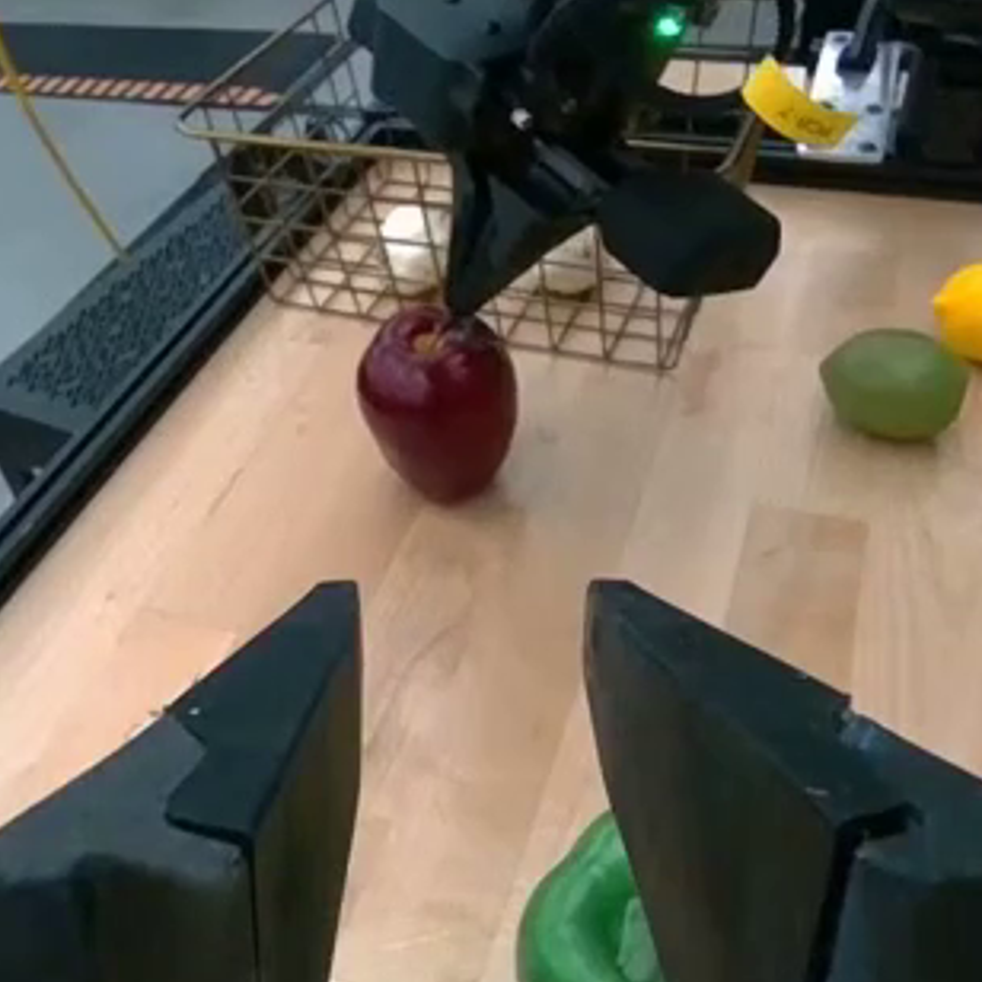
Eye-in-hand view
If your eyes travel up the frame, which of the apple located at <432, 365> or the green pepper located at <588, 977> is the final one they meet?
the apple
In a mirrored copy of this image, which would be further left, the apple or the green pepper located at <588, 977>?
the green pepper
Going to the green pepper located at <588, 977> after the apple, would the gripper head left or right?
right
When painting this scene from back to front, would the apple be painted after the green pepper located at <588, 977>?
no
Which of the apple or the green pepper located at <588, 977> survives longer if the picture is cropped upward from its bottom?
the apple
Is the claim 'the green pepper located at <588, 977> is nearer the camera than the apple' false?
no
